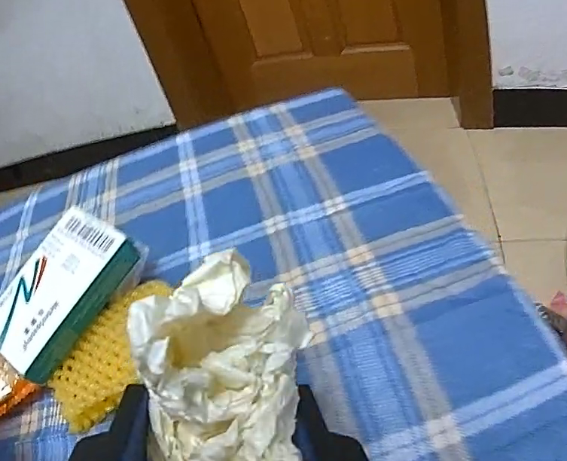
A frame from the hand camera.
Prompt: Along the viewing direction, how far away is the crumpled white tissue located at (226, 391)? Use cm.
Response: That's 10.2 centimeters.

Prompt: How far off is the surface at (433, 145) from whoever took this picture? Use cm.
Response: Roughly 124.8 centimeters from the viewpoint.

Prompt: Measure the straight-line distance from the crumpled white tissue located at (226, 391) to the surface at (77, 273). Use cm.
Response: I get 14.4 centimeters.

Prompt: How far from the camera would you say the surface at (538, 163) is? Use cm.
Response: 109.9 centimeters from the camera.

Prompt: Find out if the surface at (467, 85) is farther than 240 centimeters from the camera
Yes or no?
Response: No.

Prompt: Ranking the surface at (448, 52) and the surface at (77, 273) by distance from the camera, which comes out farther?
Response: The surface at (448, 52) is further.

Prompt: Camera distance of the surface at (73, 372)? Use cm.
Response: It's 20.2 centimeters away.

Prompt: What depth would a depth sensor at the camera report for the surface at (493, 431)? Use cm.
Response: Depth: 15.2 centimeters.

